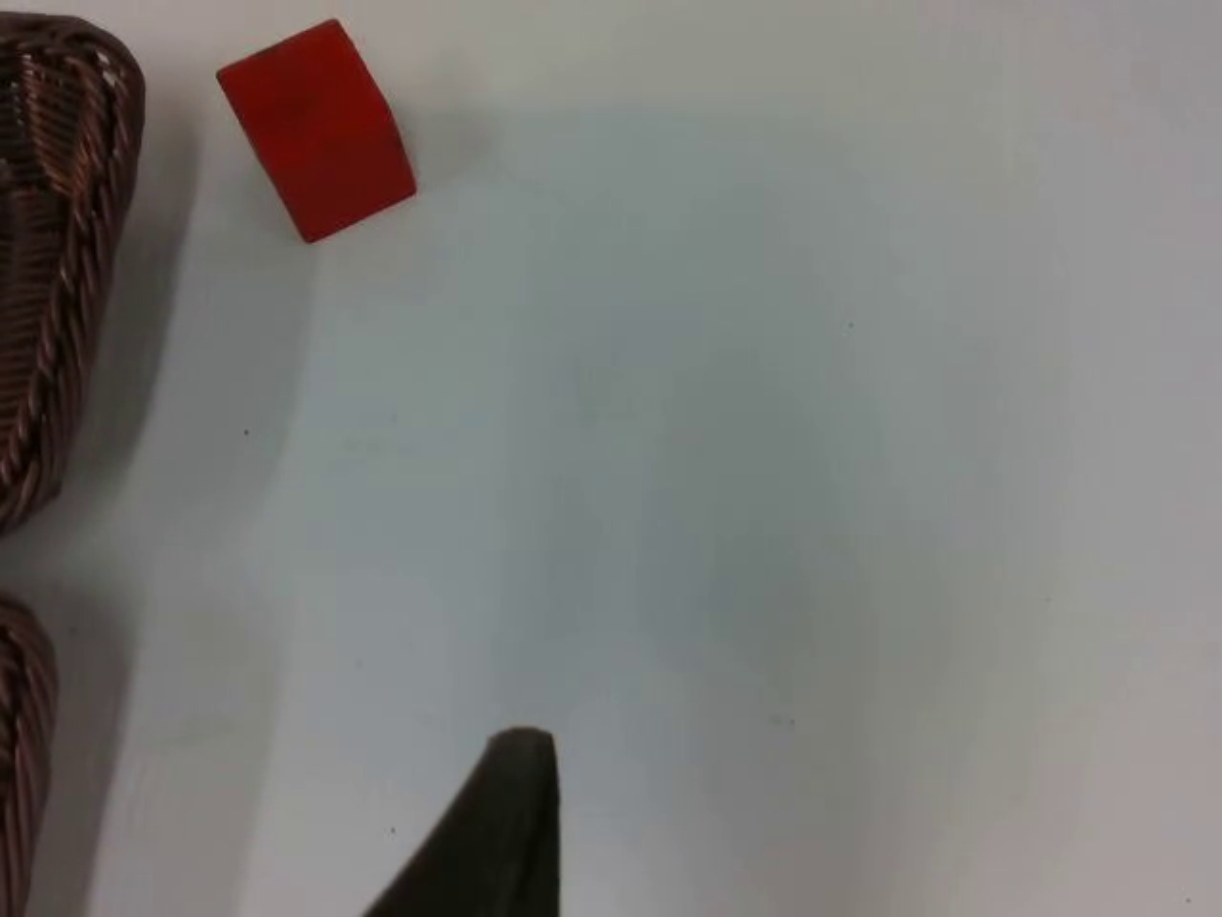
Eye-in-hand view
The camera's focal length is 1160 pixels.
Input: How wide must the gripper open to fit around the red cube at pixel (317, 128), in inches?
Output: Around 1.9 in across.
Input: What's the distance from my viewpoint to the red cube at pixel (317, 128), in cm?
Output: 41.2 cm, roughly.
